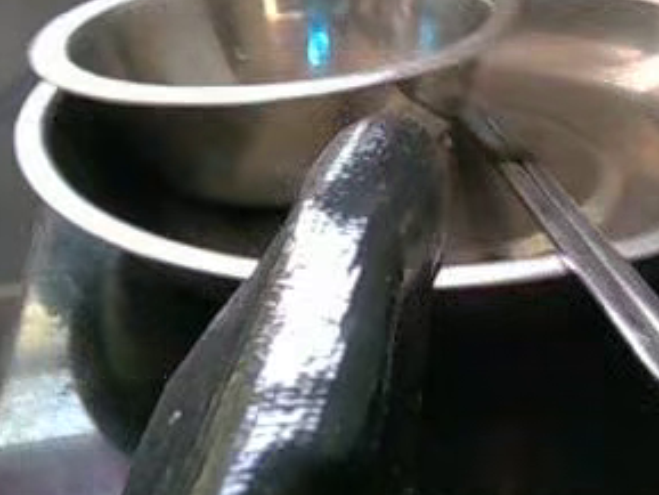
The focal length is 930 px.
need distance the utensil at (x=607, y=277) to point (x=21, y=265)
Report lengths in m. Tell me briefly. That's roughly 0.143 m.
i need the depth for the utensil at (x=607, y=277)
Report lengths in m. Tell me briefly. Estimated at 0.146 m.
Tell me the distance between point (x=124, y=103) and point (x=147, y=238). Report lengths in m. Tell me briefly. I'd say 0.042 m.
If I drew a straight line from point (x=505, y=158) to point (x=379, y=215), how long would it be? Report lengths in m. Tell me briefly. The distance is about 0.136 m.
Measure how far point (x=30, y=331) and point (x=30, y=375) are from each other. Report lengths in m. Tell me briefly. I'd say 0.015 m.
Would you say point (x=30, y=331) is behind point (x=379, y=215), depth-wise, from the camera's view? Yes.
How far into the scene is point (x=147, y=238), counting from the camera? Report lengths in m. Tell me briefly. 0.172 m, roughly.
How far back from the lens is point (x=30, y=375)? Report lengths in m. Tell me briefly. About 0.195 m.
